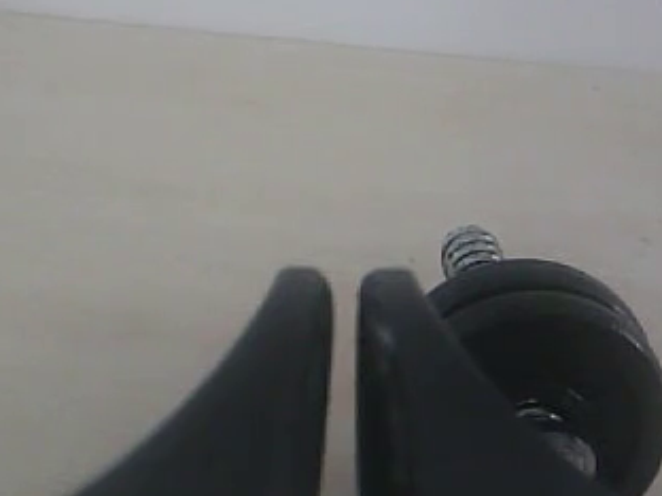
- Farther one, point [151, 225] or point [646, 359]?
- Point [151, 225].
- What's the depth to point [363, 47]? Don't use digits.
- Sixty-five centimetres.
- Need to know the nearer one: point [641, 68] or point [389, 145].
- Point [389, 145].
- what depth is point [501, 272] at
Don't use digits.
- Thirty centimetres.
- Would you say point [580, 255] lies more than 34 centimetres from where the camera is? Return a boolean.
- True
- So how far is point [389, 145] from point [641, 68]? Don't use digits.
- Twenty centimetres.
